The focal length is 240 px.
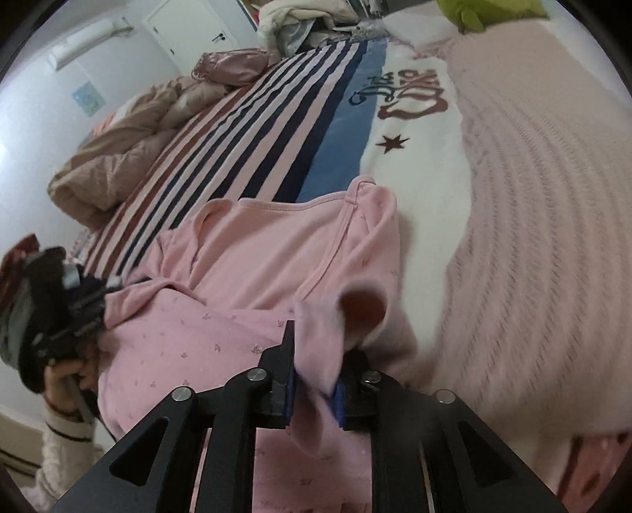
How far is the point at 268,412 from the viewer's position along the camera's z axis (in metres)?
0.066

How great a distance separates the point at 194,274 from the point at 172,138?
0.831 m

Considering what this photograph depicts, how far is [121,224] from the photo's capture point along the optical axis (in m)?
0.483

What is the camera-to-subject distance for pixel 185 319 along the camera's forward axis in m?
0.193

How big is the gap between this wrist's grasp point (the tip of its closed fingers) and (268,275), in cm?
8.2

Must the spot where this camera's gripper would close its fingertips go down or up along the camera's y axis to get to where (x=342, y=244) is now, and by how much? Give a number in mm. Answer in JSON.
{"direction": "up", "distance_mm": 55}

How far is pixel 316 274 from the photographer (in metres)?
0.177

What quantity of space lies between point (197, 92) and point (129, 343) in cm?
97.2

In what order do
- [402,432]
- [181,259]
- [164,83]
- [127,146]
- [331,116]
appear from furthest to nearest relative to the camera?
[164,83], [127,146], [331,116], [181,259], [402,432]

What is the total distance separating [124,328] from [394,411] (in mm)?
277

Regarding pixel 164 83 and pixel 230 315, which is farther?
pixel 164 83

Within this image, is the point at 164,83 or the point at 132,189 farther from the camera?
the point at 164,83

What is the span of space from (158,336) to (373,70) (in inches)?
23.35

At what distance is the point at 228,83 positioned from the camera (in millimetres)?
709

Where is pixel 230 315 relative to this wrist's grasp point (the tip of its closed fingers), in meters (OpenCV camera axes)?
(-0.066, 0.002, 0.057)

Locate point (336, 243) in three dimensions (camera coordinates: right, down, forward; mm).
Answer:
(19, -19, 180)

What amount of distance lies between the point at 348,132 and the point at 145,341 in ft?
1.104

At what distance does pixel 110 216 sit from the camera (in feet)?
1.886

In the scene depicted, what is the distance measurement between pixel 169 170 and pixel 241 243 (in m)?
0.458

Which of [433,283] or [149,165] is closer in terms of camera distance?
[433,283]

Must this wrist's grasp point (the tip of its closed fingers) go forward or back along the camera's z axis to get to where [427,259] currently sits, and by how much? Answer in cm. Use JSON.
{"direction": "forward", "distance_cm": 2.3}

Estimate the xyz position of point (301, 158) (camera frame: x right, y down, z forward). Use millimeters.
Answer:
(-11, -140, 287)

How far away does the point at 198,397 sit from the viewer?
6.9 cm

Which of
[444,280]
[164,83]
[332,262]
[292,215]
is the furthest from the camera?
[164,83]

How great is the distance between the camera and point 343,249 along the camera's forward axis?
0.175 meters

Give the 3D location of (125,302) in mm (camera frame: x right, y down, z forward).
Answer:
(-208, 38, 215)

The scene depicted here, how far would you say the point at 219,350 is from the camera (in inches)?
6.31
